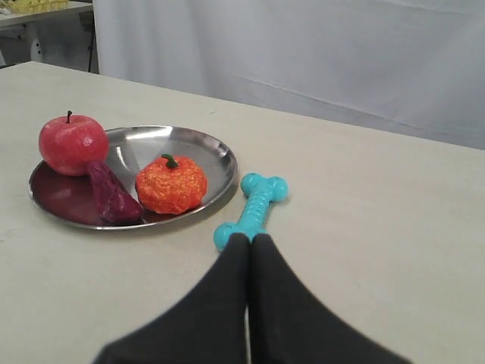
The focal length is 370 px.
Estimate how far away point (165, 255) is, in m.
0.382
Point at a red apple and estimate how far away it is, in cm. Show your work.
Pixel: (73, 140)
Endpoints: (54, 119), (87, 162)
Apparent size = √((87 − 54)² + (162 − 119)²) = 54 px
Actual size ≈ 7.2 cm
Distance from the camera = focal length × actual size / apparent size = 370 × 7.2 / 54 = 49.3 cm
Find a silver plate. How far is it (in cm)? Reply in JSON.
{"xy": [63, 196], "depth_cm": 45.3}
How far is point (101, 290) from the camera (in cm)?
34.0
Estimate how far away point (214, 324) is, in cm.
6.5
